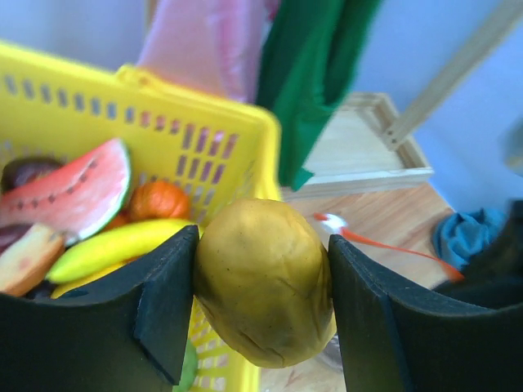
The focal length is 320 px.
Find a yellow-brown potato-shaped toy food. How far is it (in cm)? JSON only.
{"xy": [263, 270], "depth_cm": 11.3}
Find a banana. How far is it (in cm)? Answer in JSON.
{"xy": [115, 249], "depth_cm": 32.9}
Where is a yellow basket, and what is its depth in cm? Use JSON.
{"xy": [238, 135], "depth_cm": 34.1}
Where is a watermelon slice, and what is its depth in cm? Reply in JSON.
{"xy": [74, 192], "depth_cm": 32.9}
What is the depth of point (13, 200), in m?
0.316
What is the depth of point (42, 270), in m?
0.288
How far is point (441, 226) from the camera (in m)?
0.622
